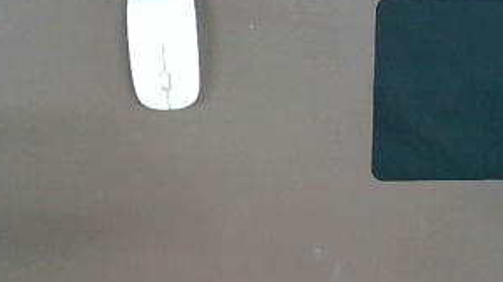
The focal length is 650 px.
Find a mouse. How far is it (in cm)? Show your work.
Pixel: (161, 5)
Endpoints: (130, 46), (198, 40)
Span in the image = √((198 − 130)² + (46 − 40)²) = 68 px
Physical span ≈ 5.8 cm
Depth = focal length × physical span ÷ span in the image = 650 × 5.8 ÷ 68 = 55.4 cm
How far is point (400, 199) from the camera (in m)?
0.585
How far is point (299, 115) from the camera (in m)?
0.571
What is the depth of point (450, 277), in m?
0.598
